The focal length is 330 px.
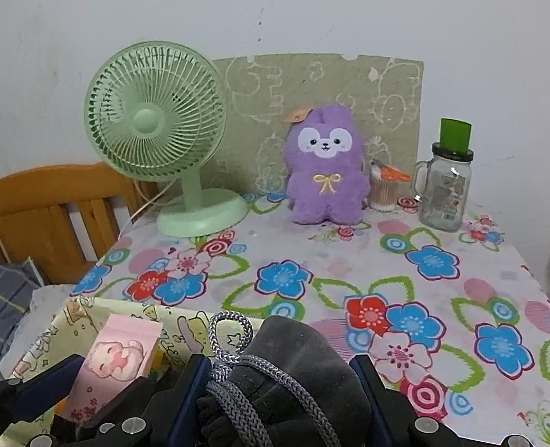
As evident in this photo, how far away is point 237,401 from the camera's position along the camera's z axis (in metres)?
0.08

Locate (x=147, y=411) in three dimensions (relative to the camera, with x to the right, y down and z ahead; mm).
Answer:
(-37, 52, 76)

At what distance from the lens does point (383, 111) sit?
57.5 centimetres

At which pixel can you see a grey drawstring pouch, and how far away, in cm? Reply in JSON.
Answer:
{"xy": [298, 388], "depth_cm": 8.0}

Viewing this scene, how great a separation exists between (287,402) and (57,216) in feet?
2.96

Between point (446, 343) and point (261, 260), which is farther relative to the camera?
point (261, 260)

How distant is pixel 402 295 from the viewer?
1.209 feet

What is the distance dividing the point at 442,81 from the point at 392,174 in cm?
23.2

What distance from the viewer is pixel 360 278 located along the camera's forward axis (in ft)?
1.33

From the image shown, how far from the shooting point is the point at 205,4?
1.689 ft

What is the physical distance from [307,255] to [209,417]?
38.4 cm

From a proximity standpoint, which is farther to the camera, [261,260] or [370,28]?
[370,28]

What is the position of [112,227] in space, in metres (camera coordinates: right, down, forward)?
(-0.410, -0.002, 0.753)

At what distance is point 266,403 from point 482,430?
251mm

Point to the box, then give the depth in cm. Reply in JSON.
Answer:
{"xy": [82, 320], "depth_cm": 24.9}

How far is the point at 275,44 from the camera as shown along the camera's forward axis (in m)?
0.55

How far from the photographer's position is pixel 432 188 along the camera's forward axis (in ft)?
1.61

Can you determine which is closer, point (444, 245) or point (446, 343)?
point (446, 343)

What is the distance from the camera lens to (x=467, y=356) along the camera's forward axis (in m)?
0.28
